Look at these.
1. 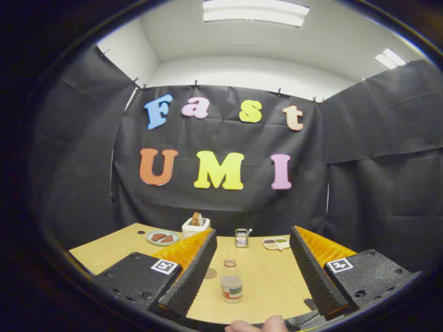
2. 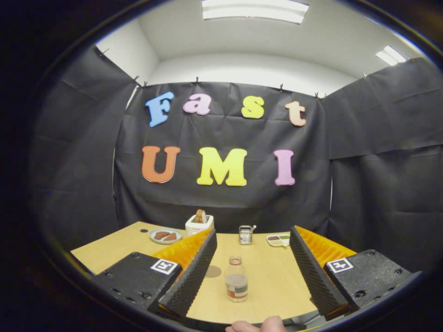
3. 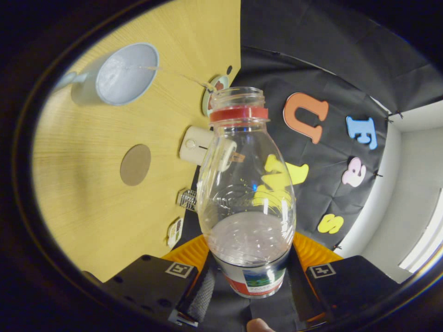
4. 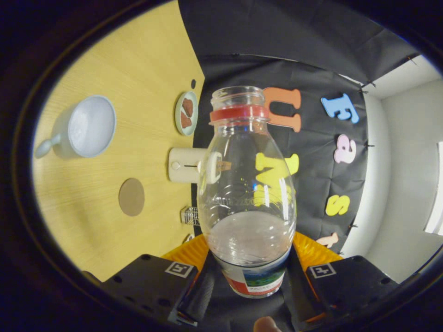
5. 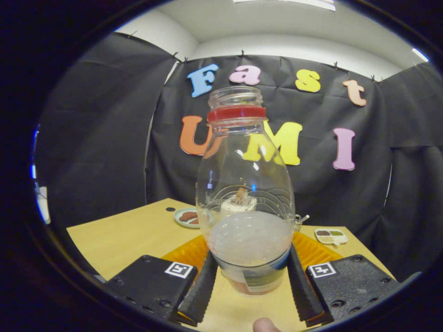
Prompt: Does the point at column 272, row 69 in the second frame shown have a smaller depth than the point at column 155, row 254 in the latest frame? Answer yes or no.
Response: no

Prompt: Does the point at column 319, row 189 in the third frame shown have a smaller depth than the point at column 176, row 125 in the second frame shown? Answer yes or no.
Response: yes

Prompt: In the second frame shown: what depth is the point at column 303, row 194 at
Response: about 96.5 centimeters

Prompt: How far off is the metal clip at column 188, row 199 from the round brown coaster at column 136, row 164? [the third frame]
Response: about 34.4 centimeters

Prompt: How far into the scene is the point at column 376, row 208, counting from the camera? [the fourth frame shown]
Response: about 100.9 centimeters

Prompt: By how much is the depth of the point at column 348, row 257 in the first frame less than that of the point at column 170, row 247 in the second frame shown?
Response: 5.0 centimeters

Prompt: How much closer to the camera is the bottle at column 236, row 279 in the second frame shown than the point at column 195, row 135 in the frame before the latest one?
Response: 57.5 centimeters

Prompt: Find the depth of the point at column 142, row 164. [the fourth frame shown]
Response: about 39.4 centimeters

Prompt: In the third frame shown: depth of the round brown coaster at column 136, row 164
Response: about 32.2 centimeters

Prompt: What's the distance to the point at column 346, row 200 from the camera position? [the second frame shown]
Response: about 77.8 centimeters

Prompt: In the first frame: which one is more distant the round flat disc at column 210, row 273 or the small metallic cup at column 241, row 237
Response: the small metallic cup

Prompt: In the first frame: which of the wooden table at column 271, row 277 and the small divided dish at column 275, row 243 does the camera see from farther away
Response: the small divided dish

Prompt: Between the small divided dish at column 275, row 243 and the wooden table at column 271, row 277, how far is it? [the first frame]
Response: about 31.2 centimeters

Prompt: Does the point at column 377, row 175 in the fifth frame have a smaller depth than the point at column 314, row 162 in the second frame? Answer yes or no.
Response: yes

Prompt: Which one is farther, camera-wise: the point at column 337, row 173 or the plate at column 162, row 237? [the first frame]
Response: the point at column 337, row 173

